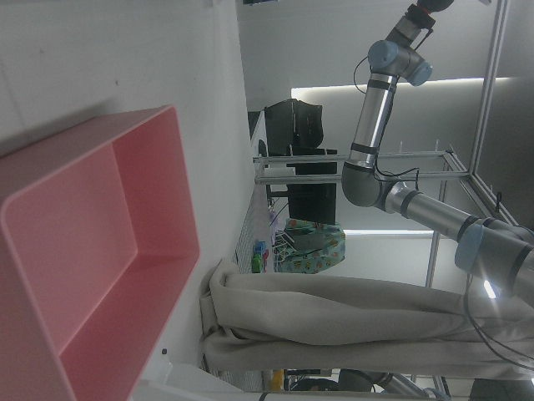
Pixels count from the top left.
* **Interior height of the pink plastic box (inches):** 3.9
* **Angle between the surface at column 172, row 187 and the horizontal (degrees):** 89
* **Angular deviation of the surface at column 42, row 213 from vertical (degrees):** 89
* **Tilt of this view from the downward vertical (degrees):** 82
